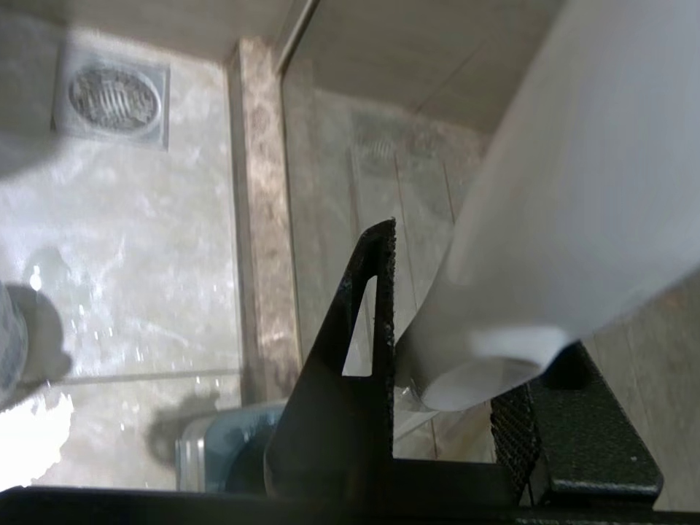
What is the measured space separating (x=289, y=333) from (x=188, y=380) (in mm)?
102

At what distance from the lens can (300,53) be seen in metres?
0.510

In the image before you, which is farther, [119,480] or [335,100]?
[335,100]

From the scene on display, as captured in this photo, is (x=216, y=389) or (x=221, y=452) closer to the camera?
(x=221, y=452)

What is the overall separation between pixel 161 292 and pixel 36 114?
0.684 ft

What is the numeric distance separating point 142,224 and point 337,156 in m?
0.233

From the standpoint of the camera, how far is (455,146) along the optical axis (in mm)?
695

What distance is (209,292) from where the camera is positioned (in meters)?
0.496

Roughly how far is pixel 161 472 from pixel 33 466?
0.307ft

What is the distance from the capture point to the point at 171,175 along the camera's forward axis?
51.8cm

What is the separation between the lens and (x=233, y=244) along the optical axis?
0.522 meters

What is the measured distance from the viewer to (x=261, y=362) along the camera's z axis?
0.455m

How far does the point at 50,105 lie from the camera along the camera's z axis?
19.20 inches

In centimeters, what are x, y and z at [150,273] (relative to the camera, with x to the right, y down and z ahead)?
(-19.3, 1.1, 47.7)

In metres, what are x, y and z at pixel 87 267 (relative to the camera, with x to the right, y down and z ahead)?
(-0.241, 0.005, 0.456)

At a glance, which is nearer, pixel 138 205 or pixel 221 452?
pixel 221 452

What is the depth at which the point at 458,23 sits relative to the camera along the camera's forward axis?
0.511 metres

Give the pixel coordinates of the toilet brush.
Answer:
(626,183)
